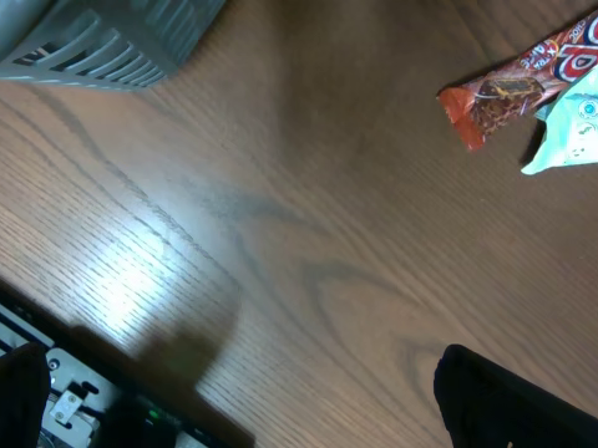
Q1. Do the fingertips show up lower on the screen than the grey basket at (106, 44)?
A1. yes

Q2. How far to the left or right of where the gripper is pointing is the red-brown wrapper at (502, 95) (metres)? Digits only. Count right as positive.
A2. 0.198

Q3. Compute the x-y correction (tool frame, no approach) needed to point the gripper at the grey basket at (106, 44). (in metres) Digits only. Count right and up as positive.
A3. -0.047, 0.067

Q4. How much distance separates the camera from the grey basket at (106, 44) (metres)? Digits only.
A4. 0.142

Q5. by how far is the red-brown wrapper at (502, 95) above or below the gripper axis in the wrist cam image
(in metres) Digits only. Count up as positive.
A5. 0.027

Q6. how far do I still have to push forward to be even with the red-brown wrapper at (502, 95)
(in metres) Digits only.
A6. 0.246

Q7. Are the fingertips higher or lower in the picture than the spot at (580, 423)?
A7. higher

